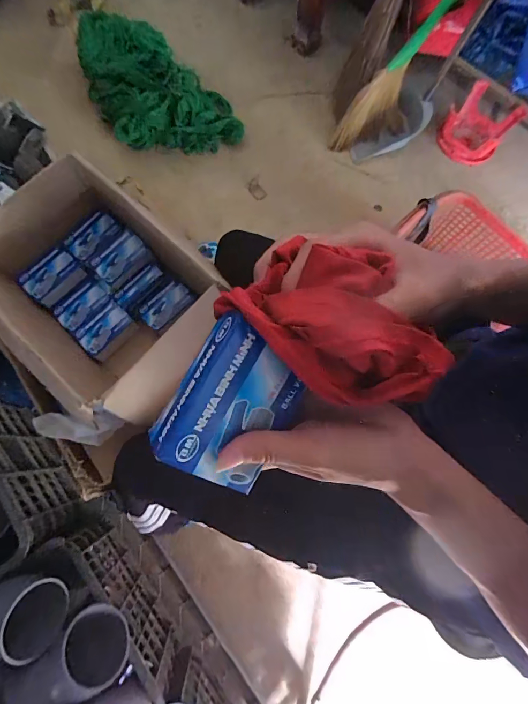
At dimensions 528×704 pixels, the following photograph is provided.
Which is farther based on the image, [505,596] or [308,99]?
[308,99]

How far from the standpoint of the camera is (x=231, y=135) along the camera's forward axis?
1.177 meters

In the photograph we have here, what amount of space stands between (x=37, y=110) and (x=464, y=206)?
174.3cm

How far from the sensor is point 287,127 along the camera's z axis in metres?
1.241

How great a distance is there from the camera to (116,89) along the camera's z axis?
1088 mm

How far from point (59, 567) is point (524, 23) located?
4.971 ft

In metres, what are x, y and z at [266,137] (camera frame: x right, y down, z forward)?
(0.009, -0.780, 1.214)

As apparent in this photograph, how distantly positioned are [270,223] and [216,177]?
0.781 feet

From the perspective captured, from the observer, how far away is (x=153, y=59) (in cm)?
111.1

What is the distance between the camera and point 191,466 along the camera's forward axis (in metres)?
0.211

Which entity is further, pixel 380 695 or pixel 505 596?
pixel 380 695

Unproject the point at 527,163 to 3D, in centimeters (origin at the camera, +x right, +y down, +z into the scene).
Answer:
(91.0, -66.0, 121.0)

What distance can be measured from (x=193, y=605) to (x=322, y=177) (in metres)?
1.280

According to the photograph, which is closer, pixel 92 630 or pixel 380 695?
pixel 92 630

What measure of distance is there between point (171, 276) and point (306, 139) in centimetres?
92.1

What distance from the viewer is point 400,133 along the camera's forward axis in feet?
4.122

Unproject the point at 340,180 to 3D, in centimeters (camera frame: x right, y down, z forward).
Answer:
(26.5, -60.0, 118.4)

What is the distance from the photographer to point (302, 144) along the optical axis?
1.224 meters

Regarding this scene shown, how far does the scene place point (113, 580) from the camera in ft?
2.148

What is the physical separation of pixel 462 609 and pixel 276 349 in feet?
1.199

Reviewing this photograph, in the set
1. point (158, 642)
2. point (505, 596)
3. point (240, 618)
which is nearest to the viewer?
point (505, 596)

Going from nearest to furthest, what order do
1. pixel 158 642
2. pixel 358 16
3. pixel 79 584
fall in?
pixel 79 584, pixel 158 642, pixel 358 16

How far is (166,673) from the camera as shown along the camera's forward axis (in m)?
0.619
